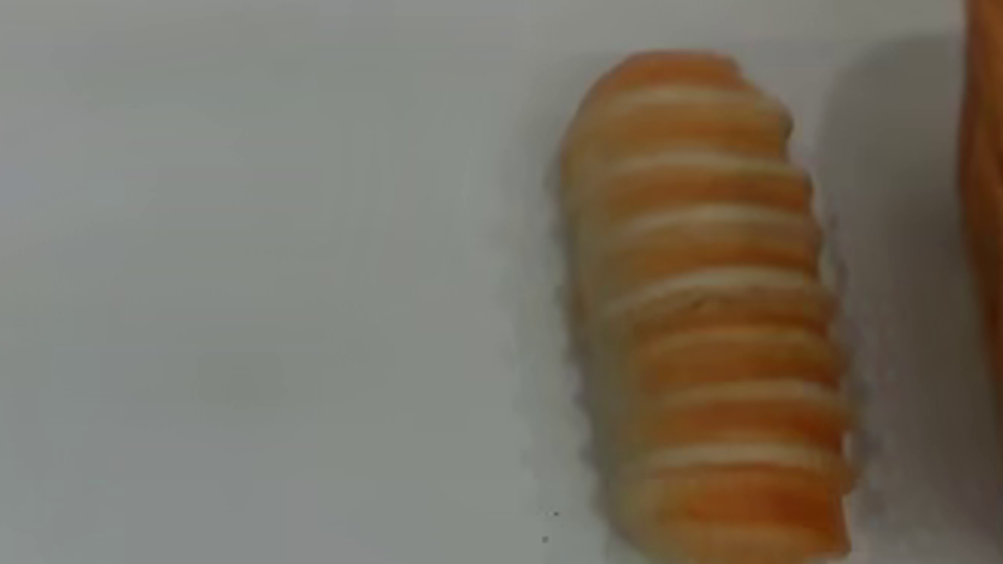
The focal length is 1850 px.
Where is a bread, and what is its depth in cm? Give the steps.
Pixel: (704, 307)
Endpoints: (583, 342), (831, 301)
Size in pixels = √((831 - 583)² + (342 - 301)²) = 251 px
True size ≈ 6.3 cm
Depth = focal length · true size / size in pixels = 1850 · 6.3 / 251 = 46.4 cm
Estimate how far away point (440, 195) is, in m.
0.52
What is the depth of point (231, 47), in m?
0.53
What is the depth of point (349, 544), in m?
0.48
